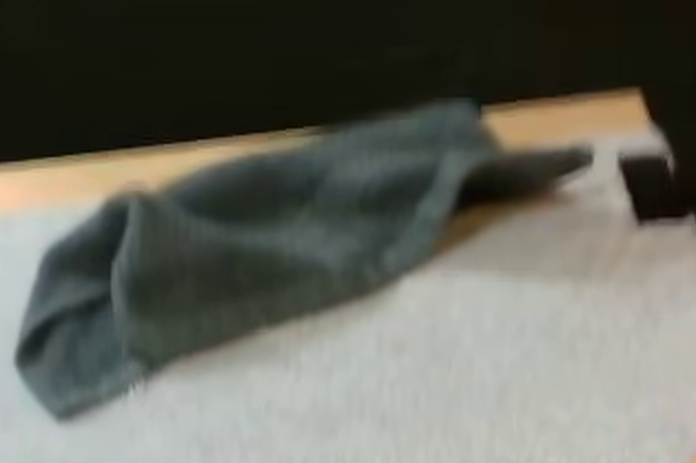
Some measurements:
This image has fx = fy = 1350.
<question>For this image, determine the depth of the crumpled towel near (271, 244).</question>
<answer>Looks like 64.4 centimeters.</answer>
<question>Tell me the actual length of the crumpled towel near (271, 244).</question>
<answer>25.9 centimeters.</answer>
